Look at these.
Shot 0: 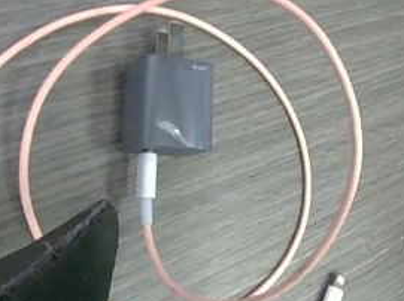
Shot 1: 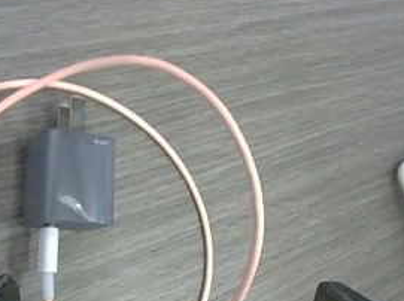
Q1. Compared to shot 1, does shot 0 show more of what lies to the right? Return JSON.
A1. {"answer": "no"}

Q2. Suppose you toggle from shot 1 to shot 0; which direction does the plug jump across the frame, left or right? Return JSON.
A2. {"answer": "right"}

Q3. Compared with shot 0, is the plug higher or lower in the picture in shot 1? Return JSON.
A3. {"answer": "lower"}

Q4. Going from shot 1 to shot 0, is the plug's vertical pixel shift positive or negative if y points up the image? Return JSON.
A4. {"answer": "positive"}

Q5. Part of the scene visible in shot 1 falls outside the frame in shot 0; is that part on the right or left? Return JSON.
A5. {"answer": "right"}

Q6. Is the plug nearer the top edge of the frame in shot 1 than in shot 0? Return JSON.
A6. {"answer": "no"}

